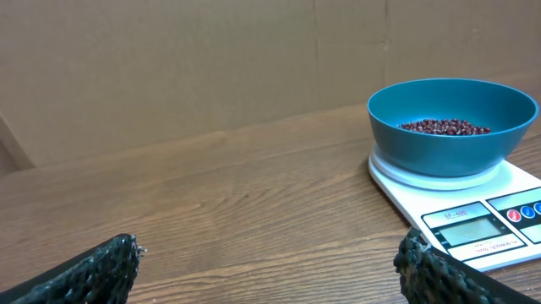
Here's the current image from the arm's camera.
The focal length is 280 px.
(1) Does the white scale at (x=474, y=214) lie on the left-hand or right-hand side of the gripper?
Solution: Right.
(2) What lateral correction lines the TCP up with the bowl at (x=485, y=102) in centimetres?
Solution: Right 27.1 centimeters.
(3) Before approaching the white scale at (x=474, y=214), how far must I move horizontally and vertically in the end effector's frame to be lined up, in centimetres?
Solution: Right 20.6 centimeters and down 10.5 centimeters.
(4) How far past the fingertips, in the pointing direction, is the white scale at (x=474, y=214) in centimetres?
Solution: 15.0 centimeters.
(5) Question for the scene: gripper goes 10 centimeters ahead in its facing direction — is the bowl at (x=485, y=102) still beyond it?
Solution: Yes.
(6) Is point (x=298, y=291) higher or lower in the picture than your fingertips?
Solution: Lower.
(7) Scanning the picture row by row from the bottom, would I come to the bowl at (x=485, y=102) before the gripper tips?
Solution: No.
